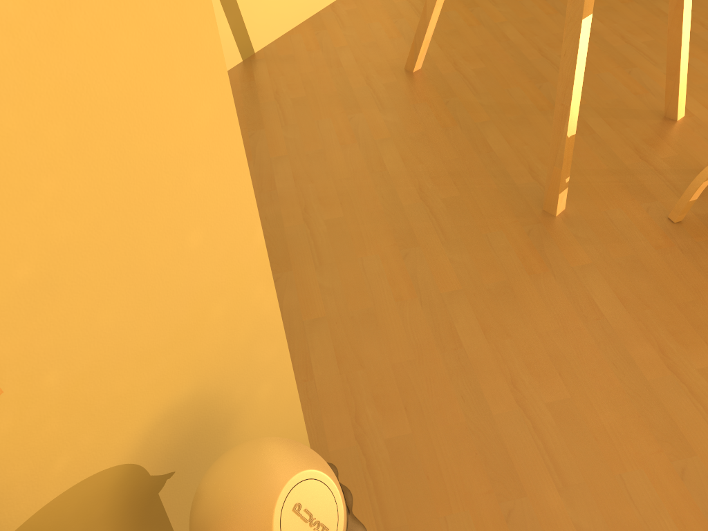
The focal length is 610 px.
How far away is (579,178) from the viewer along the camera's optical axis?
6.69 feet

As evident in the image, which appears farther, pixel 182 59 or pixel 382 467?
pixel 382 467

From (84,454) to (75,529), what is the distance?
12cm

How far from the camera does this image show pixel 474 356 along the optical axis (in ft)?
5.09

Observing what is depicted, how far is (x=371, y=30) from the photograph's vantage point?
294cm

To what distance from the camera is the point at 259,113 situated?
8.07 ft

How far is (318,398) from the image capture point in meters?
1.49

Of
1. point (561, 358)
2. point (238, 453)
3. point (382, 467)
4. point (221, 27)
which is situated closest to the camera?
point (238, 453)

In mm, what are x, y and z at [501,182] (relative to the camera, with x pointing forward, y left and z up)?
(2047, -493, 276)

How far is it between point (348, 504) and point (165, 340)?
14.1 inches

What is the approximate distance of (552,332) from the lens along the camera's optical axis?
159 cm

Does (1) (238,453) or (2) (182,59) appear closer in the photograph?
(2) (182,59)

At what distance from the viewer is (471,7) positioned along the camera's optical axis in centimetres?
306

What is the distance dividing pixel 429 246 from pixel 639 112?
109 cm

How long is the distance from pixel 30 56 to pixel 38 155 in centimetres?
9

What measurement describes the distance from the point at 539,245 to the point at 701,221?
0.50 metres

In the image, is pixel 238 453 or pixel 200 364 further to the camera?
pixel 200 364

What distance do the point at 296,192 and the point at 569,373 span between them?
106 centimetres

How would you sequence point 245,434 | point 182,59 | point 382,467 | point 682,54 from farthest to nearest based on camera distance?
point 682,54, point 382,467, point 245,434, point 182,59

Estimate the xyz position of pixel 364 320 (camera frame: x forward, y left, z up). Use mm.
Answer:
(1657, -29, -149)

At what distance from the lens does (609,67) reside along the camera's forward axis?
100 inches

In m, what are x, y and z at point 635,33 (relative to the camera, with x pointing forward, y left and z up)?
(2.75, -1.26, 1.04)

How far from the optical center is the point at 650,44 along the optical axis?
267 cm
